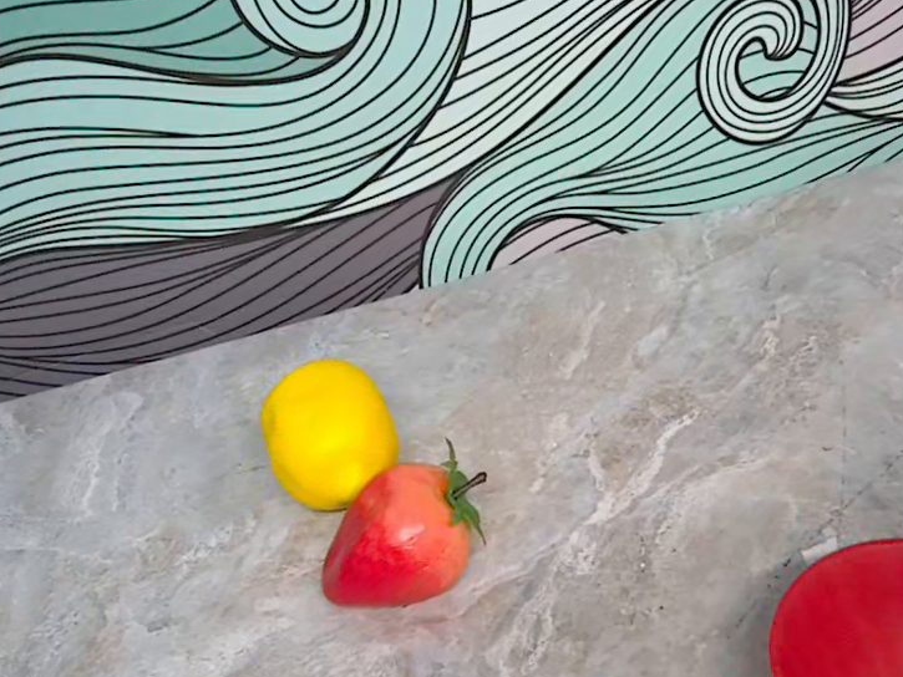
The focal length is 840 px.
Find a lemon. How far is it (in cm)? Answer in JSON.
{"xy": [324, 422], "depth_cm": 40.6}
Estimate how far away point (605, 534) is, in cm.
40.0
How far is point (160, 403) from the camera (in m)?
0.531
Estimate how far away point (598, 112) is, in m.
0.573
